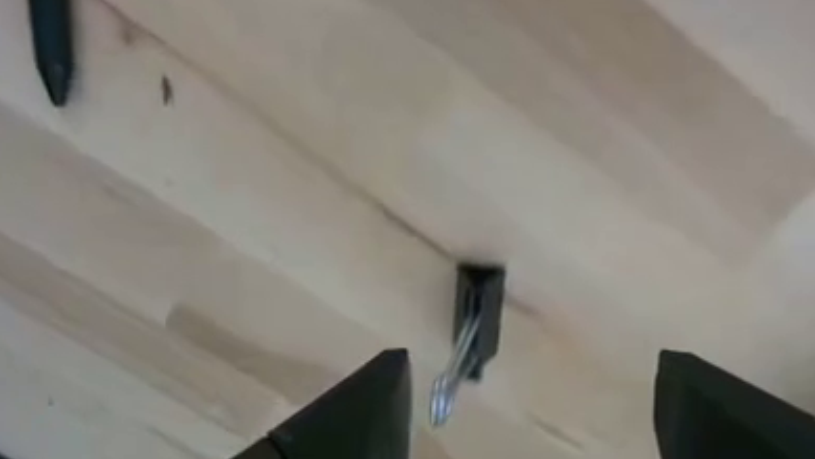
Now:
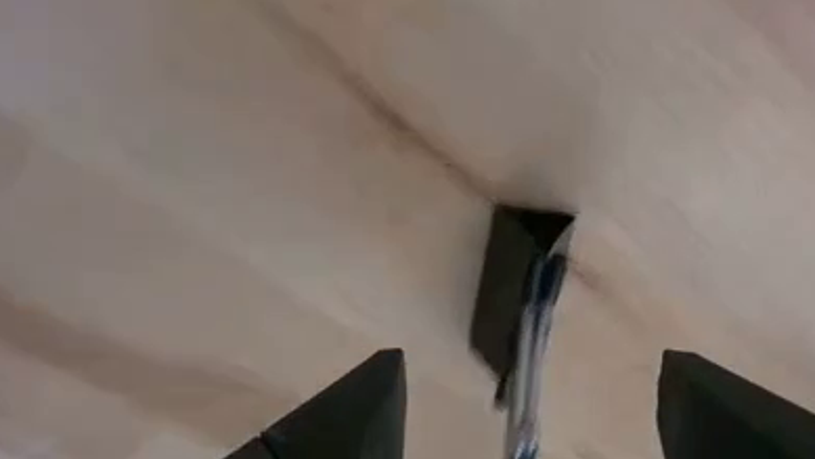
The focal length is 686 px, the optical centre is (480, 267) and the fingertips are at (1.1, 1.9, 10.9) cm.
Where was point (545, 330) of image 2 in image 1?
[487, 335]
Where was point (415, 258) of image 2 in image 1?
[416, 296]
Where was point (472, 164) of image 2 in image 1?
[442, 243]
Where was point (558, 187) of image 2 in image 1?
[493, 255]
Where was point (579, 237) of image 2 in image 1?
[511, 283]
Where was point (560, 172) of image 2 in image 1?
[494, 247]
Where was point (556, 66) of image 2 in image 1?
[482, 190]
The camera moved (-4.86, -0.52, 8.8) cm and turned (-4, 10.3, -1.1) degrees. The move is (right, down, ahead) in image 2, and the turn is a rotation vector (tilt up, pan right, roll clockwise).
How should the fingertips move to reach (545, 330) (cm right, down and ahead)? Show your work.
Same point in image 1: (487, 335)
Lens distortion: small
With the camera's turn undone = (487, 335) rotated by (4, -10.3, 1.1) degrees = (362, 286)
Disparity in x = 362 - 545 = -183 px
Pixels from centre = 362 - 480 = -118 px
Depth = (focal length · move right - pixels from centre · move ahead) / disparity = (686 · (-4.86) - (-118) · 8.8) / (-183) = (-3333.96 - (-1038.4)) / (-183) = -2295.56 / (-183) = 12.5 cm
Right of the camera = (x - centre x) · depth / focal length = (545 - 480) · 12.5 / 686 = 1.2 cm
Down from the camera = (y - centre y) · depth / focal length = (330 - 267) · 12.5 / 686 = 1.1 cm
From the fingertips = (right, down, depth) - fingertips = (1.2, 1.1, 12.5) - (1.1, 1.9, 10.9) = (0.1, -0.8, 1.6) cm
Is that point where the fingertips would close? no
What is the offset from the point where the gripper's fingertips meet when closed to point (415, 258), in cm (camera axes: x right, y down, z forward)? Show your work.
Same point in image 1: (416, 296)
Lens distortion: small
With the camera's turn undone = (416, 296) rotated by (4, -10.3, 1.1) degrees = (288, 246)
Disparity in x = 288 - 415 = -127 px
Pixels from centre = 288 - 480 = -192 px
Depth = (focal length · move right - pixels from centre · move ahead) / disparity = (686 · (-4.86) - (-192) · 8.8) / (-127) = (-3333.96 - (-1689.6)) / (-127) = -1644.36 / (-127) = 12.9 cm
Right of the camera = (x - centre x) · depth / focal length = (415 - 480) · 12.9 / 686 = -1.2 cm
Down from the camera = (y - centre y) · depth / focal length = (258 - 267) · 12.9 / 686 = -0.2 cm
From the fingertips = (right, down, depth) - fingertips = (-1.2, -0.2, 12.9) - (1.1, 1.9, 10.9) = (-2.3, -2.1, 2.0) cm
Is that point where the fingertips would close? no
